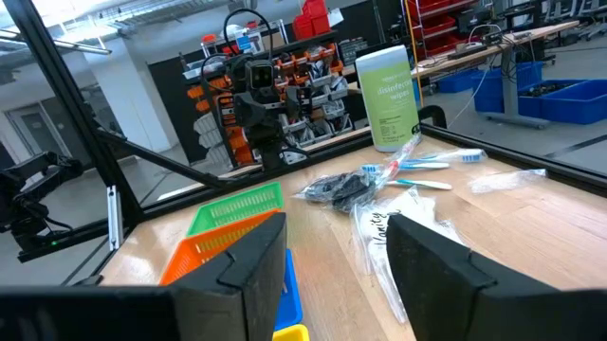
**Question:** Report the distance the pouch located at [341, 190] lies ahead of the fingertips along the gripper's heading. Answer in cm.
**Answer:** Around 36.0 centimeters.

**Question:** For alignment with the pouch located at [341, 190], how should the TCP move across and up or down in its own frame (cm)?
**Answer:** Right by 4.8 centimeters, down by 14.4 centimeters.

